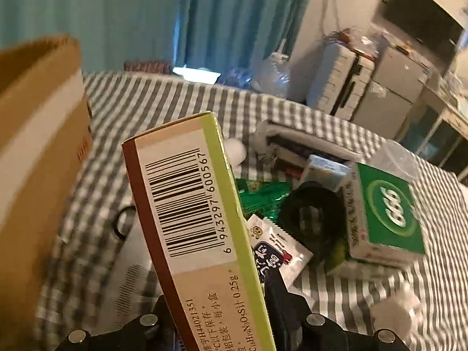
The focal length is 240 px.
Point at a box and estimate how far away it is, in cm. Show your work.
Location: (179, 173)
Edges: (157, 276), (251, 250)
Size in the image = √((251 − 157)² + (276 − 250)²) = 98 px
True size ≈ 3.2 cm
Distance from the camera = focal length × true size / size in the image = 240 × 3.2 / 98 = 7.8 cm
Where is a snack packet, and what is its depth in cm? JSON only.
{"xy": [275, 249], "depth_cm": 19.8}
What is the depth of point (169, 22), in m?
1.300
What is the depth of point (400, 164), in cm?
22.1
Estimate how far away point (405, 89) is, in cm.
114.5
